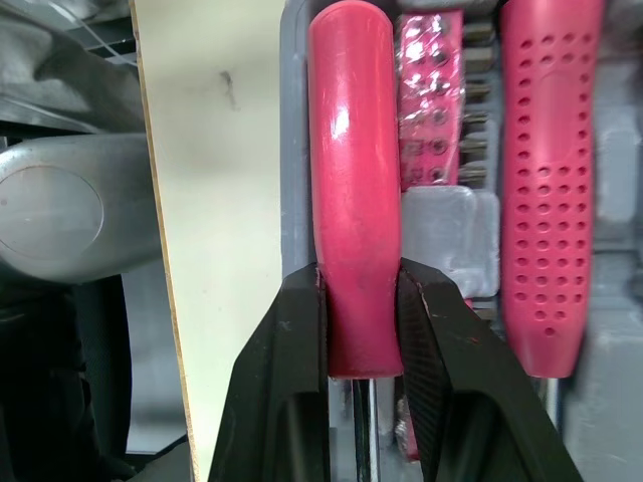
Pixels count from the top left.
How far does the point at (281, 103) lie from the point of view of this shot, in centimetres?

11.4

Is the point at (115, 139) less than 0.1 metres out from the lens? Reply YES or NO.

NO

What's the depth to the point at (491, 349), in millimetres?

62

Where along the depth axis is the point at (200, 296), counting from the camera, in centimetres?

14.1

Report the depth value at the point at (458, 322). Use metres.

0.067

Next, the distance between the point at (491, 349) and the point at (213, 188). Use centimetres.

10.4

